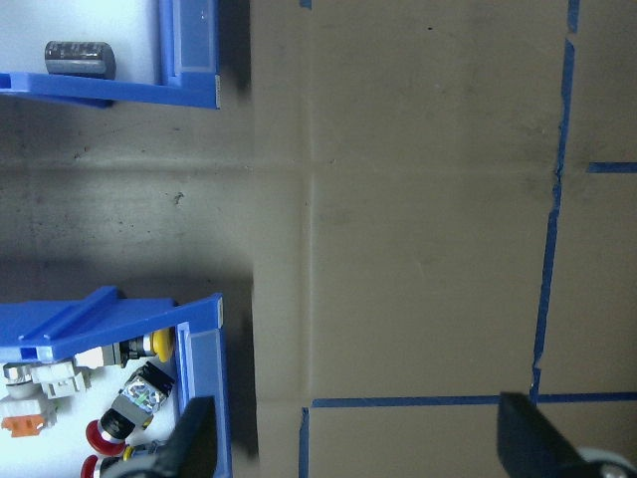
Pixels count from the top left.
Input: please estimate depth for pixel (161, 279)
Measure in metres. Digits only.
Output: 0.44
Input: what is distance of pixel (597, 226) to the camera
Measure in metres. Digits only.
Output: 0.45
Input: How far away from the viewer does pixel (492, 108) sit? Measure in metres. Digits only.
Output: 0.42
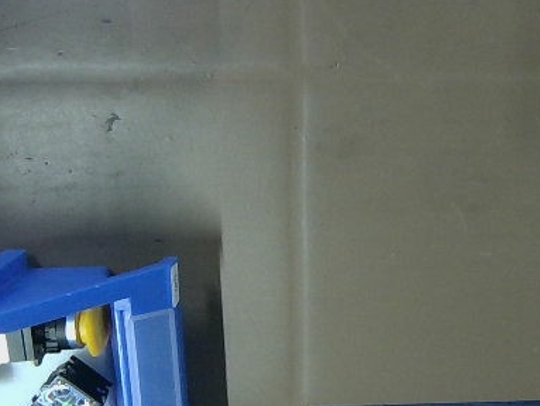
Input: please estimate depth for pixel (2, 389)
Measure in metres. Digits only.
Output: 0.44
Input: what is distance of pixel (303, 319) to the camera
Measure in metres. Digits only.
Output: 0.45
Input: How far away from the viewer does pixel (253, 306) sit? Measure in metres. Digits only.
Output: 0.45
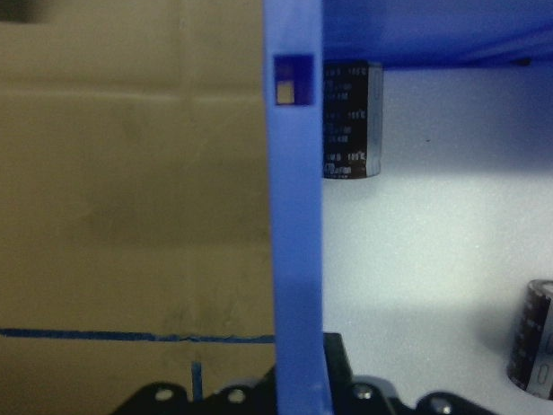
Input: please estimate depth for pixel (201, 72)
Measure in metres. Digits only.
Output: 0.34
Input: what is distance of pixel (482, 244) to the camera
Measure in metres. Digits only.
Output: 0.31
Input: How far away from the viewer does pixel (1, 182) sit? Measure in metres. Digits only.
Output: 0.37
